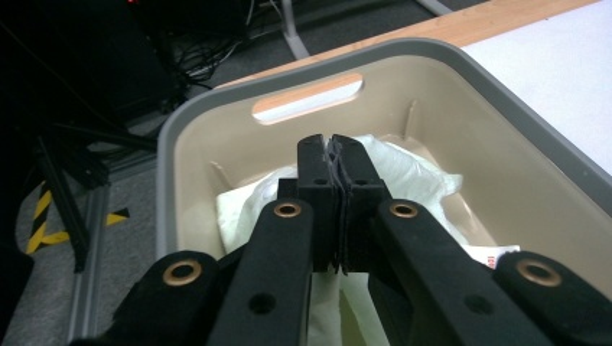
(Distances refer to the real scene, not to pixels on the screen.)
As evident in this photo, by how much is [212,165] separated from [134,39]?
3.942 ft

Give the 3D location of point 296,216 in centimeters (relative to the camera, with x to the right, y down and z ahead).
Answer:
(-0.2, 1.0, 7.5)

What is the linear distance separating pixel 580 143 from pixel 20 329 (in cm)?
137.1

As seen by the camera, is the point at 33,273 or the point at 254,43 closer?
the point at 33,273

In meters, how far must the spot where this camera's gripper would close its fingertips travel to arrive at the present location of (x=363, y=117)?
0.151

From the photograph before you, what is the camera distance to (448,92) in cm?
21.1

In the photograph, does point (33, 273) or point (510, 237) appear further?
point (33, 273)

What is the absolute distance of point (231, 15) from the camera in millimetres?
1510

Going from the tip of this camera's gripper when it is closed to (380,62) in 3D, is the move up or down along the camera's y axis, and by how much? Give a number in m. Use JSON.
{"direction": "up", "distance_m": 0.079}

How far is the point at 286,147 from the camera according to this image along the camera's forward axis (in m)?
0.249

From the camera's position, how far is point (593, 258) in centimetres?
14.4

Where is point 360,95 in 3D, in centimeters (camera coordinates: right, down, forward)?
(4.1, -5.8, 23.5)

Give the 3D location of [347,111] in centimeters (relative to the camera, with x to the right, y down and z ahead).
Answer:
(3.2, -4.8, 24.2)

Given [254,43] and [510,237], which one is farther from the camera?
[254,43]

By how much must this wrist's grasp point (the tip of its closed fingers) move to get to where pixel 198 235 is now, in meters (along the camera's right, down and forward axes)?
(-0.072, 0.034, 0.068)

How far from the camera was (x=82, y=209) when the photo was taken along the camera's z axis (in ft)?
3.894

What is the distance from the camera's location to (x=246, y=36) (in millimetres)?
1604

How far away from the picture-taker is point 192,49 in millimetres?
1712

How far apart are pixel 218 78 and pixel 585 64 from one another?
146.1cm

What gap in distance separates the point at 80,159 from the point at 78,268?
0.392 metres

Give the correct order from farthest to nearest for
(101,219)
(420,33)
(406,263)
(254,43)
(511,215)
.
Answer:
(254,43) > (101,219) > (420,33) > (511,215) > (406,263)

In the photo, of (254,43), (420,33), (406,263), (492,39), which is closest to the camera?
(406,263)

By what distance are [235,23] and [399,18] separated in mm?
836

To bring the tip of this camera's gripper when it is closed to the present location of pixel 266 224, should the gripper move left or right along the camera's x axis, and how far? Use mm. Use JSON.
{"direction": "left", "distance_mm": 19}

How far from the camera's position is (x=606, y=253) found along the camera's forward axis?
0.137m

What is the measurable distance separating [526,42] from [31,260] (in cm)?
145.0

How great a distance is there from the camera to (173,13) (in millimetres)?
1534
